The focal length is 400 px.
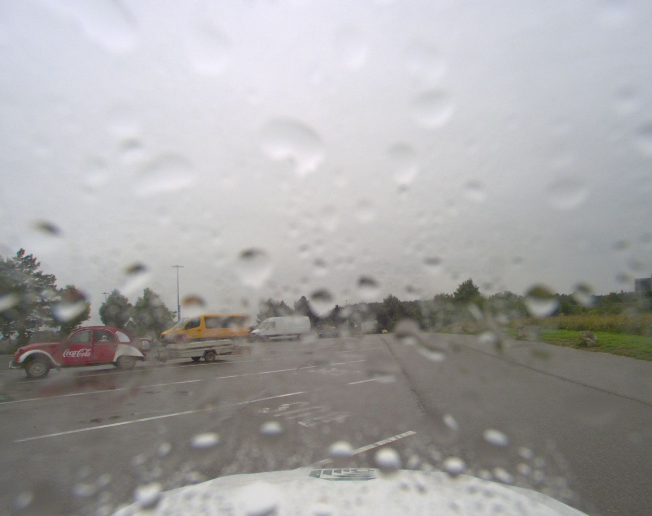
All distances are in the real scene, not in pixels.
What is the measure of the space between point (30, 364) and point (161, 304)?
34.4 m

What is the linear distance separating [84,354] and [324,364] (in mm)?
7670

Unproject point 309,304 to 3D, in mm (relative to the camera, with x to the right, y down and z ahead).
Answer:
(-2008, 5926, 51151)

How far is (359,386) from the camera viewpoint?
27.2ft

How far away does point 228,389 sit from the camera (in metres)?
8.68

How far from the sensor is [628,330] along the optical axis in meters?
15.3

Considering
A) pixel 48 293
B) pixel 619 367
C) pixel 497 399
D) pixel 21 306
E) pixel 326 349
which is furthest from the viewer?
pixel 48 293

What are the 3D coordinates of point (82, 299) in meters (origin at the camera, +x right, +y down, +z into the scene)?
(-19.84, 3.42, 33.03)

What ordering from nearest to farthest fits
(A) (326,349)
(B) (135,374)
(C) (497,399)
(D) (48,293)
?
(C) (497,399), (B) (135,374), (A) (326,349), (D) (48,293)

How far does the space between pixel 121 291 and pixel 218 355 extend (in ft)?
96.2

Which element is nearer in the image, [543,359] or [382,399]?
[382,399]

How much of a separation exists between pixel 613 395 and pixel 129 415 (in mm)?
13466

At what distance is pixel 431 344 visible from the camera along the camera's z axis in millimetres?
19538

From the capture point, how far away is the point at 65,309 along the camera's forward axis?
31823 mm

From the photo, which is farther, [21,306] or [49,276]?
[49,276]

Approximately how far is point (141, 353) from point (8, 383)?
3699 millimetres

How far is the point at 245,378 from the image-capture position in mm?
10292

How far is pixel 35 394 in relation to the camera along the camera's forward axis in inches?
457

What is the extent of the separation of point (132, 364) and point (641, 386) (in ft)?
45.5

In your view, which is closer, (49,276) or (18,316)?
(18,316)

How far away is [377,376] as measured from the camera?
9.66m

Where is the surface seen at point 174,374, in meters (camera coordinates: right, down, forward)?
(-4.45, 3.38, 11.46)

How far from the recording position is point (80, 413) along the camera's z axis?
1207 centimetres
